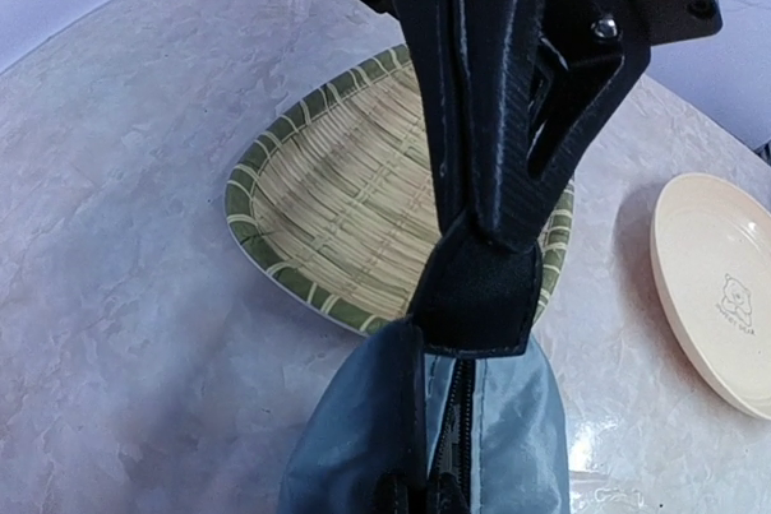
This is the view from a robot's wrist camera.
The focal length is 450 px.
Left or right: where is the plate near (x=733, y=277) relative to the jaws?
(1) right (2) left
(1)
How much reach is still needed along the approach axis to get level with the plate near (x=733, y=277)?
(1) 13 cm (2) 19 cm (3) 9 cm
(2)
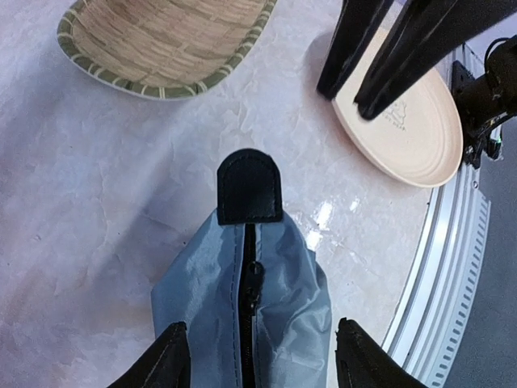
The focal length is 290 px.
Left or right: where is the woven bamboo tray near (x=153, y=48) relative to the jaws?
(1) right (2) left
(2)
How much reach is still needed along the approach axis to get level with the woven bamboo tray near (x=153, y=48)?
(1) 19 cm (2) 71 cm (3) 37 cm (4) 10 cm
(1)
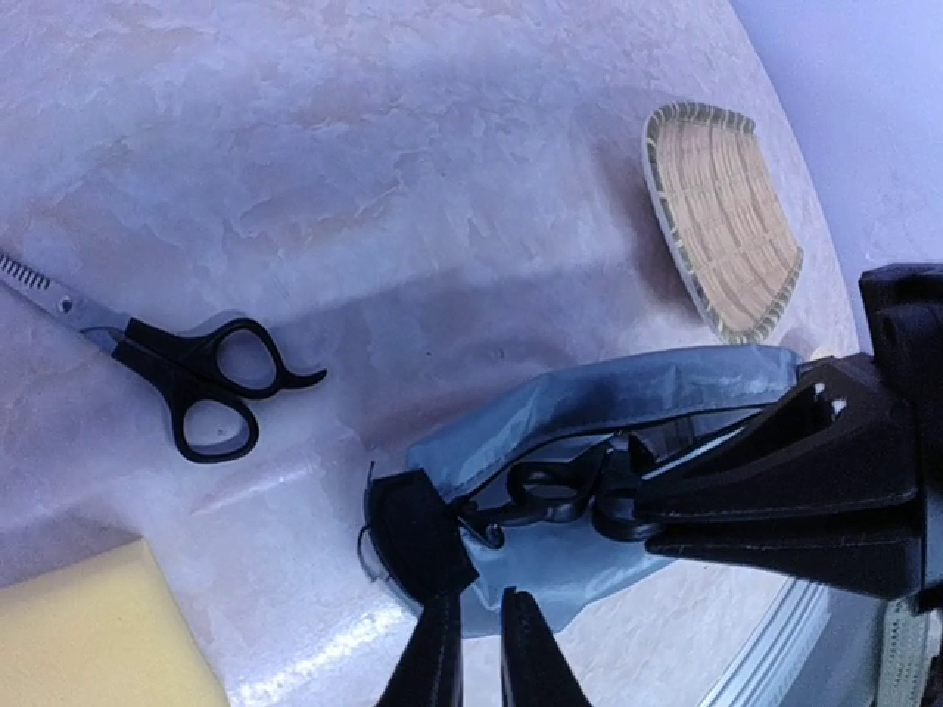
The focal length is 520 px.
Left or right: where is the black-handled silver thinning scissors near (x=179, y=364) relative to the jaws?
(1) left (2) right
(1)
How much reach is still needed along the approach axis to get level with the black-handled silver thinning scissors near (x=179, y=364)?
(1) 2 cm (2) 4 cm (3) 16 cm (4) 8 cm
(4)
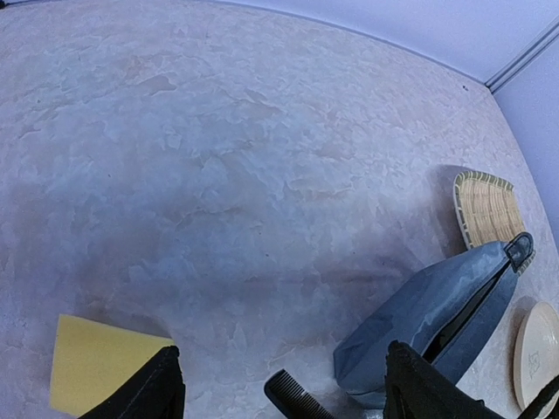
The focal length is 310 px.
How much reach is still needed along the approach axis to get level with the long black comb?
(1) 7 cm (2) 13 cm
(1)
